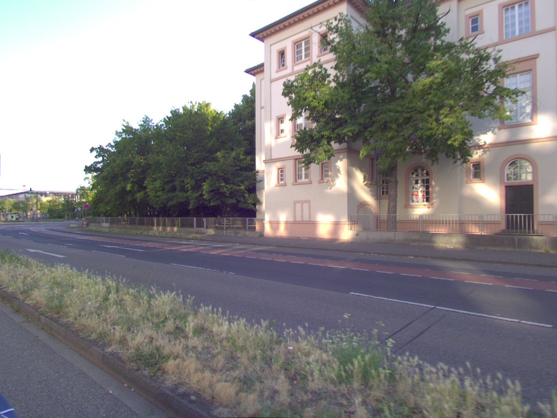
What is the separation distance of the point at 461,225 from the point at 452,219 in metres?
0.48

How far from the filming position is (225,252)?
586 inches

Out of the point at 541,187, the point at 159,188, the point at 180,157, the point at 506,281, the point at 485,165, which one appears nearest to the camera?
the point at 506,281

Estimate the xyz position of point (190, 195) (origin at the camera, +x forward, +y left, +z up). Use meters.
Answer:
(26.17, 6.71, 1.03)

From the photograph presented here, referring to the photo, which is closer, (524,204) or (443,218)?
(524,204)

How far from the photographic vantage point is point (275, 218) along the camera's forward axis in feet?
70.7

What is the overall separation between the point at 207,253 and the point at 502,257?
10.7m

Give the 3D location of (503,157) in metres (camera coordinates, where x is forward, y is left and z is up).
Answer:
(17.85, -10.99, 2.46)

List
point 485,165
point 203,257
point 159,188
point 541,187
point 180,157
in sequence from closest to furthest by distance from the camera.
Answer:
point 203,257, point 541,187, point 485,165, point 180,157, point 159,188

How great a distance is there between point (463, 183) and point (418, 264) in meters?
9.80

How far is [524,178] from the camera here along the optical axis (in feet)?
57.8

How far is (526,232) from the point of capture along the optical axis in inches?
668

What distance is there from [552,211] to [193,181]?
2158 cm

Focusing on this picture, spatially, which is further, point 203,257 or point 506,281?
point 203,257

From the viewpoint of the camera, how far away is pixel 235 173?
27487 millimetres

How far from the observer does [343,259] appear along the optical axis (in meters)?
12.6

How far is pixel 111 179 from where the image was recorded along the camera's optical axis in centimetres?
3166

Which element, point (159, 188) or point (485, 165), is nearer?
point (485, 165)

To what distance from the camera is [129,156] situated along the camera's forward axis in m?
29.2

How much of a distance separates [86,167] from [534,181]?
128 ft

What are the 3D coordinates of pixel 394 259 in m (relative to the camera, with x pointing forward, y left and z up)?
(12.77, -4.13, -1.75)

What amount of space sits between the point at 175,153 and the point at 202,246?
11027mm

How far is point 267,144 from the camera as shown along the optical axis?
2200cm
